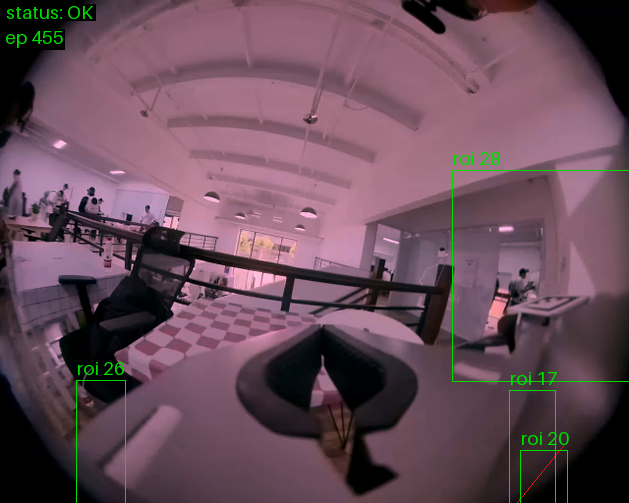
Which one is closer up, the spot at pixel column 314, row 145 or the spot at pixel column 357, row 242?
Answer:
The spot at pixel column 314, row 145
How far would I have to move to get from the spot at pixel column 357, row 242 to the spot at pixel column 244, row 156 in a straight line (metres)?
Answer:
4.17 m
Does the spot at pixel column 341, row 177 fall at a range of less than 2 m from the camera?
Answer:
No
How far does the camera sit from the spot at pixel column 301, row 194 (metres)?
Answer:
5.15 m
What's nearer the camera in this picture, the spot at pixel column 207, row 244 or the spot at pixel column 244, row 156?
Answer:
The spot at pixel column 244, row 156
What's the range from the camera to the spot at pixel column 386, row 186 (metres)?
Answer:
2.63 m
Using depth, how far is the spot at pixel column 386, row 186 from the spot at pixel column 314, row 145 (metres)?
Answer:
1.92 m
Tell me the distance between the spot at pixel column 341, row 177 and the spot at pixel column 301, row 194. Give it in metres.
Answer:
1.64 m
